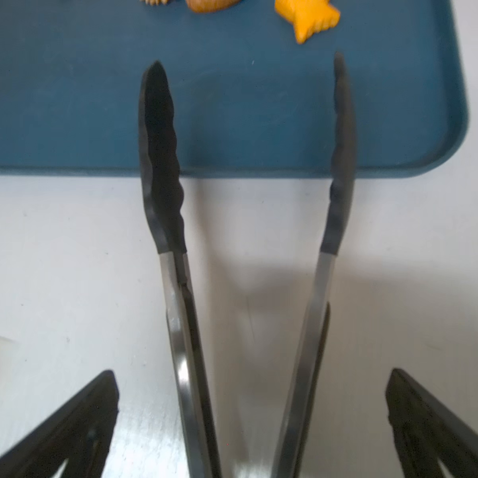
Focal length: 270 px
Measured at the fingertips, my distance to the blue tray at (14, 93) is 243mm.
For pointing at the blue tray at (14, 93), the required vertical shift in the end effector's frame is up.
